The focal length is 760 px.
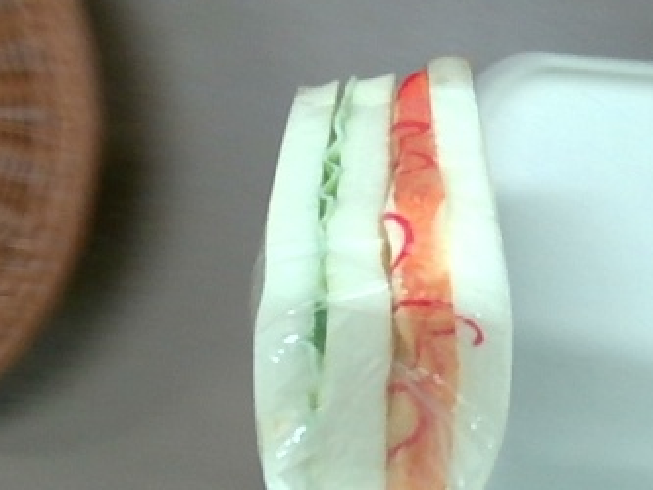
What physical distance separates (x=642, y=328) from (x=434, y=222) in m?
0.21

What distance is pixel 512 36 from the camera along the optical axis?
12.94 inches

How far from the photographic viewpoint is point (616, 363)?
32.5 cm

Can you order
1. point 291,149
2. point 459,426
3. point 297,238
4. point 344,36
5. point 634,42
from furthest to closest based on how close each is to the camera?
point 344,36, point 634,42, point 291,149, point 297,238, point 459,426

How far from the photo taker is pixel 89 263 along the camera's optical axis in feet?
1.25

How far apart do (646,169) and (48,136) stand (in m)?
0.24

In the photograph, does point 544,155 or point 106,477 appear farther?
point 106,477

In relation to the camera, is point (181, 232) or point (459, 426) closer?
point (459, 426)

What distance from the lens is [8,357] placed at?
33.8 centimetres

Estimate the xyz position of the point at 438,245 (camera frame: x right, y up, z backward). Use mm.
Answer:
(22, 0, -147)

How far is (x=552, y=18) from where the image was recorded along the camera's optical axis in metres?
0.32

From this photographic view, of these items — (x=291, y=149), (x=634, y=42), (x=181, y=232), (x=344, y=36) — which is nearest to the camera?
(x=291, y=149)

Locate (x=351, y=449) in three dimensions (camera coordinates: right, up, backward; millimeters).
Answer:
(4, -35, -127)

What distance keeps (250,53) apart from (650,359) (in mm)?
226

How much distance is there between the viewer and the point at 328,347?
13.7cm

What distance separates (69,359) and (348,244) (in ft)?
0.91

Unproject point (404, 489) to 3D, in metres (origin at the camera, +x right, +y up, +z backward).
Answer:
(0.013, -0.040, -0.123)

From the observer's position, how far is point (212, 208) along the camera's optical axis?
0.37 meters

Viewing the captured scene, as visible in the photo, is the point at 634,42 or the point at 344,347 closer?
the point at 344,347

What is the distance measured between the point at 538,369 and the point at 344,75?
159 mm

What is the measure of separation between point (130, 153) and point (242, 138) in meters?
0.05

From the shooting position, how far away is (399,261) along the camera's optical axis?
0.479 ft

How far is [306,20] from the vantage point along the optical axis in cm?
35.0
